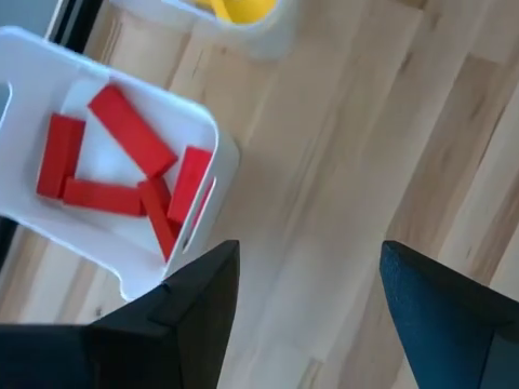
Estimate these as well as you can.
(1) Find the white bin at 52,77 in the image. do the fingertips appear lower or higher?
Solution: lower
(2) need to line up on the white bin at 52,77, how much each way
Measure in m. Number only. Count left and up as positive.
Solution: (+0.215, +0.051)
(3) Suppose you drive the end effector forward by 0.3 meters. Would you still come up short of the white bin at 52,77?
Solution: no
